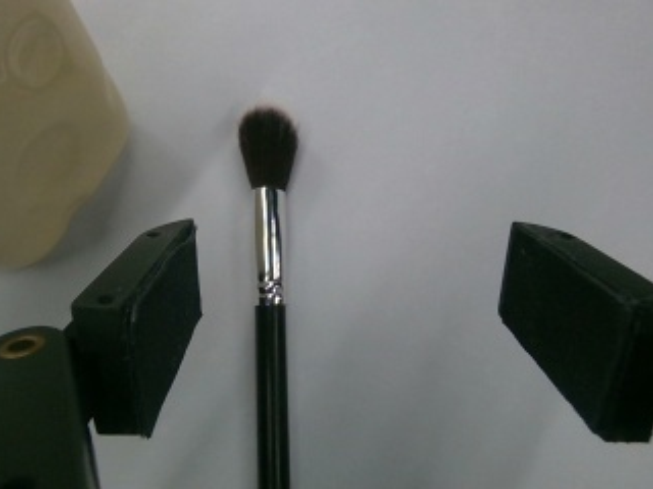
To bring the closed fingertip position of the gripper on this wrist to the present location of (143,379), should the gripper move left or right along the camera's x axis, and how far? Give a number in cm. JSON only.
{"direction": "left", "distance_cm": 3.5}

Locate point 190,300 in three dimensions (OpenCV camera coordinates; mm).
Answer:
(-31, 13, 98)

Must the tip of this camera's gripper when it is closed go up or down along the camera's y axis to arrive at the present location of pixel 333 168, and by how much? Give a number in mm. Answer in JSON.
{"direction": "up", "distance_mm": 40}

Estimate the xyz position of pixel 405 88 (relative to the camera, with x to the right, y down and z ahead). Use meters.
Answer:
(0.036, -0.073, 0.208)

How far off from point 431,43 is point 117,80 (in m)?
0.147

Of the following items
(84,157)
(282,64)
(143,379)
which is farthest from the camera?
(282,64)

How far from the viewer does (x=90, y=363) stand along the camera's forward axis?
6.9 centimetres

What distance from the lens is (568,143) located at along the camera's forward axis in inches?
8.46

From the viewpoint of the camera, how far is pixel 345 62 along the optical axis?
206mm

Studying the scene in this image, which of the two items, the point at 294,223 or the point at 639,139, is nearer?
the point at 294,223

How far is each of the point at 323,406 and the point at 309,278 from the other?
5.2 centimetres

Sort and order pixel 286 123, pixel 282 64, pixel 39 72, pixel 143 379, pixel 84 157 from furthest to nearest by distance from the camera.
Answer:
pixel 282 64, pixel 286 123, pixel 84 157, pixel 39 72, pixel 143 379

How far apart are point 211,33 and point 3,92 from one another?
0.119 m

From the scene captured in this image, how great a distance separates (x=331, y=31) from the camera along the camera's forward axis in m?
0.208

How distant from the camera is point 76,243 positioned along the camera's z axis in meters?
0.173

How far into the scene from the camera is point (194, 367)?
6.71 inches

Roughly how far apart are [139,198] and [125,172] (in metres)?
0.013

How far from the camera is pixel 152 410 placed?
0.249 feet

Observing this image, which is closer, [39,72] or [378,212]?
[39,72]

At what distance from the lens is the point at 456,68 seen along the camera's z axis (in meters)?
0.214

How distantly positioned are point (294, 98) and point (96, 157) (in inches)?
3.48

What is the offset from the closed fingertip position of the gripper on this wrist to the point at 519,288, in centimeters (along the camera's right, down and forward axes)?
(3.7, 0.3, -1.5)

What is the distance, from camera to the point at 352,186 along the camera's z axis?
0.639ft

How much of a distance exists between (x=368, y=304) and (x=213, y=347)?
0.215 feet

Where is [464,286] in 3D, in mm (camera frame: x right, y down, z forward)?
(59, 18, 194)

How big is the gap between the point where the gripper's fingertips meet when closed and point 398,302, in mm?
81

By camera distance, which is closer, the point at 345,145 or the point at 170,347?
the point at 170,347
